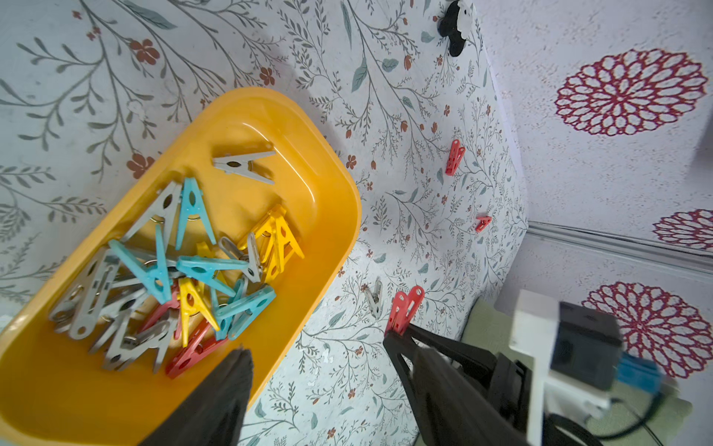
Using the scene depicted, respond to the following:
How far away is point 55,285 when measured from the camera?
124 mm

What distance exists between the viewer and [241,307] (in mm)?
231

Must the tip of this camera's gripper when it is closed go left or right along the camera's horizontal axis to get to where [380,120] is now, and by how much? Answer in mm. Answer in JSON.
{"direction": "right", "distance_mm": 54}

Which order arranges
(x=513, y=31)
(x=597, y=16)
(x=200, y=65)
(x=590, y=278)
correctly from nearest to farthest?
(x=200, y=65), (x=597, y=16), (x=513, y=31), (x=590, y=278)

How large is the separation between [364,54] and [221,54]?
0.528 ft

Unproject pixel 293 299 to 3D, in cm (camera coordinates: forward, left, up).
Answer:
(24.8, 4.5, -7.2)

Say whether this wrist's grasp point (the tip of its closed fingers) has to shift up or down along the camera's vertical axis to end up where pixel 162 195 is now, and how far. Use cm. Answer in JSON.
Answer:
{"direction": "up", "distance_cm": 6.9}

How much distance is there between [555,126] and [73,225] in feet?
2.478

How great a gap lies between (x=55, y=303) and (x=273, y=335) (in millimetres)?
155

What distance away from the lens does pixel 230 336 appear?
0.237 metres

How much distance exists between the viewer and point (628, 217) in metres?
0.615

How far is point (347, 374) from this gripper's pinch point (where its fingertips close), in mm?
344

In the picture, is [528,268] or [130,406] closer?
[130,406]

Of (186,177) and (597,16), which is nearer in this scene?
(186,177)

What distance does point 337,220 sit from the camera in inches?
10.42

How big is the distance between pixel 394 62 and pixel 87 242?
0.343 m

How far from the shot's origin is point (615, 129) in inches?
18.34

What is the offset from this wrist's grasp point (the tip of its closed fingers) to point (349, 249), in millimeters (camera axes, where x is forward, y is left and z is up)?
(152, -10, 24)

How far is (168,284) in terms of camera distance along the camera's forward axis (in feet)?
0.623

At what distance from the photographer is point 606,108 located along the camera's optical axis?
1.460 ft

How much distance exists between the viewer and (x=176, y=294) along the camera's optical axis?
201 mm

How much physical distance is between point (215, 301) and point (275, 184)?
116 mm

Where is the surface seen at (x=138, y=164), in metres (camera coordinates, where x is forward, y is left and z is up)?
(0.187, 0.150, 0.040)

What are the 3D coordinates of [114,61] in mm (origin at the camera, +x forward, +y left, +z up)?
(168, 151, 101)

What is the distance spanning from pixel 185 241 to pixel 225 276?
0.047 metres

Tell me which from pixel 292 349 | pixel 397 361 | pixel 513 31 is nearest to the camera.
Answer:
pixel 397 361

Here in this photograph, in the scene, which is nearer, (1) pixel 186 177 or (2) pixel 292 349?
(1) pixel 186 177
